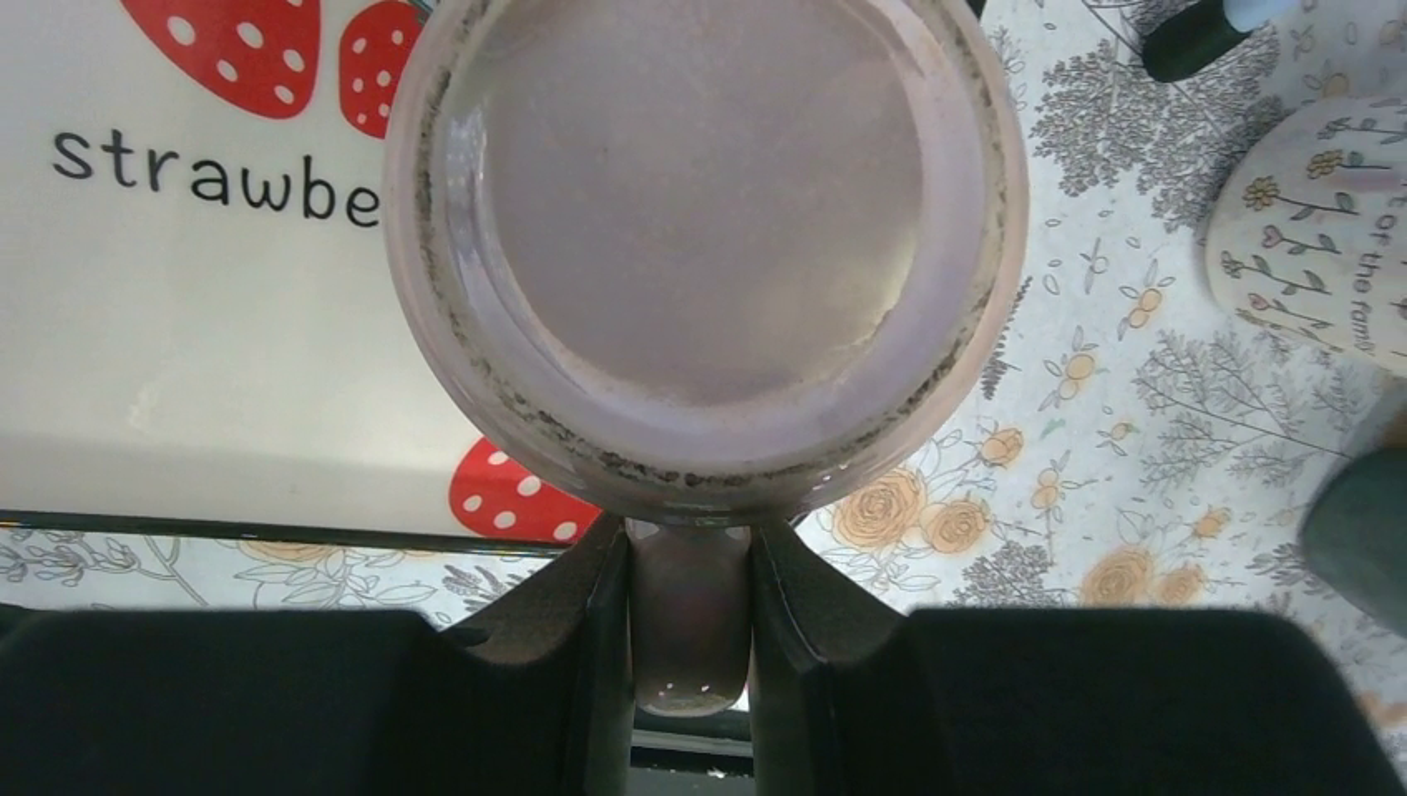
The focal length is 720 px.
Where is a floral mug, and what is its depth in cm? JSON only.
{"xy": [1306, 232], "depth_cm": 23.0}
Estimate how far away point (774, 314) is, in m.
0.084
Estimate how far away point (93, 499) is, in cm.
21.1
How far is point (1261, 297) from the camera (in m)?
0.253
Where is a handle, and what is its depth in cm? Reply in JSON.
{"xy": [691, 604], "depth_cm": 10.4}
